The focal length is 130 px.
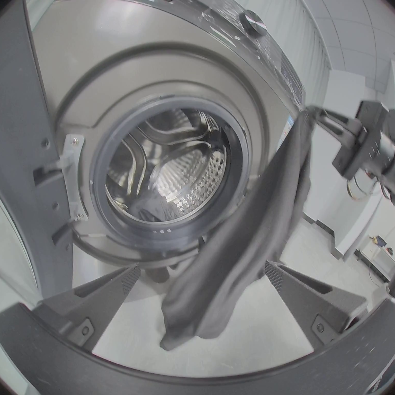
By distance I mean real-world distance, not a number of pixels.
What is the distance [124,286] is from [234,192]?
1.008 ft

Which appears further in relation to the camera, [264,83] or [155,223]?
[155,223]

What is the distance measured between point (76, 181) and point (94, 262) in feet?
0.59

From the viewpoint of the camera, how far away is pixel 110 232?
0.21m

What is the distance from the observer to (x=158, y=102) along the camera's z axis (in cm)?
14.4

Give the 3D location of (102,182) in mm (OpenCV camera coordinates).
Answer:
(-132, -21, 163)

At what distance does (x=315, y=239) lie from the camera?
134.4cm

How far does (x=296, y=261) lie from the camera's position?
852 millimetres

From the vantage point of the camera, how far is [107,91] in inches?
4.37

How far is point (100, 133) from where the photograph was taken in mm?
131

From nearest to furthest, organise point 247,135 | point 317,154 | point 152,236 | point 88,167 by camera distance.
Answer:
point 88,167 < point 247,135 < point 152,236 < point 317,154

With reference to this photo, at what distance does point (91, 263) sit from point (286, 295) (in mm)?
322

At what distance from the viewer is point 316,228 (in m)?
1.75

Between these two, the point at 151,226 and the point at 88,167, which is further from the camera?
the point at 151,226

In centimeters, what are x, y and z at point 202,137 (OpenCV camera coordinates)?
(1.8, -24.8, 52.4)

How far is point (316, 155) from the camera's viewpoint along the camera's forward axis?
5.364 feet

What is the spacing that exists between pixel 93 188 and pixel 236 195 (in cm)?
30.3
